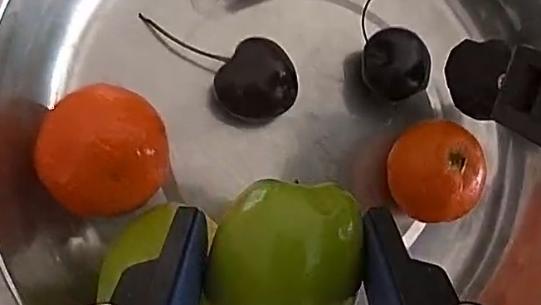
**To make the dark cherry at pixel (393, 62) as far from the camera as the green apple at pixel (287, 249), which way would the dark cherry at pixel (393, 62) need to move, away from the camera or toward the camera?**
Toward the camera.

**If the green apple were nudged slightly rightward in the image, would it get farther sideways from the dark cherry at pixel (393, 62)?**
No.

**If the arm must stay on the far side of the tangerine at pixel (103, 145) from the green apple, which side of the tangerine at pixel (103, 145) should it be on, right or left?**
Left.

**For a person facing the camera, which one is on their right, the tangerine at pixel (103, 145) or the dark cherry at pixel (393, 62)?**
The tangerine.

